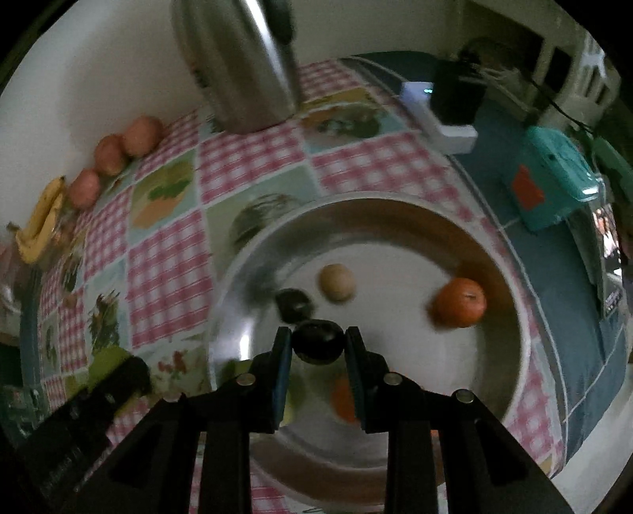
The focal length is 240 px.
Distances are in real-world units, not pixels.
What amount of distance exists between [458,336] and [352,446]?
0.380 feet

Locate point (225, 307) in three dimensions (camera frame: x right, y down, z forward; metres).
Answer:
(-0.065, 0.026, 0.166)

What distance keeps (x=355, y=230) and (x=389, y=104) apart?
200 millimetres

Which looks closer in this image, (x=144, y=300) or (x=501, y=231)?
(x=501, y=231)

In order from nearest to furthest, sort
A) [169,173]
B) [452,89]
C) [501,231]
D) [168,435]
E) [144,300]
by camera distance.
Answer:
1. [168,435]
2. [452,89]
3. [501,231]
4. [144,300]
5. [169,173]

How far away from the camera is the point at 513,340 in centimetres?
12.6

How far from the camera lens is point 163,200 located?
0.248m

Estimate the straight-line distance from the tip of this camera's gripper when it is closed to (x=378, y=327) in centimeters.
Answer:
6.3

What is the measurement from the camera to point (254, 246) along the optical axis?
6.74 inches

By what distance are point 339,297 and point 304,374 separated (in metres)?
0.063

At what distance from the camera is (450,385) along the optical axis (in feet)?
0.486

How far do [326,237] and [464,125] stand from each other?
7.78 inches

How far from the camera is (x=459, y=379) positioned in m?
0.148

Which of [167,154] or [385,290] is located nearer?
[385,290]

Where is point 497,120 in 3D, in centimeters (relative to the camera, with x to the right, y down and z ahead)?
(26.2, -21.9, 22.4)

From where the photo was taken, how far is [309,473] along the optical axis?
0.129m

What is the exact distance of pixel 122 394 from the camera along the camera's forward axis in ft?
0.265

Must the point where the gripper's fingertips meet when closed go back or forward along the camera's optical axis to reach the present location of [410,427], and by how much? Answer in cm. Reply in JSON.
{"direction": "back", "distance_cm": 7.6}

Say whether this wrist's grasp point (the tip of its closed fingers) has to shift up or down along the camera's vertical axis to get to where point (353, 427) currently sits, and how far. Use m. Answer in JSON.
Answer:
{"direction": "down", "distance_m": 0.078}

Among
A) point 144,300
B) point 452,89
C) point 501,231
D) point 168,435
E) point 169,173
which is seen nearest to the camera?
point 168,435

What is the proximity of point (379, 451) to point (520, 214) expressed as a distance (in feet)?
0.841

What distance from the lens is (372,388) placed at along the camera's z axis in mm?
74

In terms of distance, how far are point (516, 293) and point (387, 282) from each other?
103mm

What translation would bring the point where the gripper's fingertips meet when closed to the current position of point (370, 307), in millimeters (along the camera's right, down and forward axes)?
(40, -10, 49)

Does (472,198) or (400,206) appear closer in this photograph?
(400,206)

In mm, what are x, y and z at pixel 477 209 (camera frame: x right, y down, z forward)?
(154, -59, 188)

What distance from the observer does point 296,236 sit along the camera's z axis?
181mm
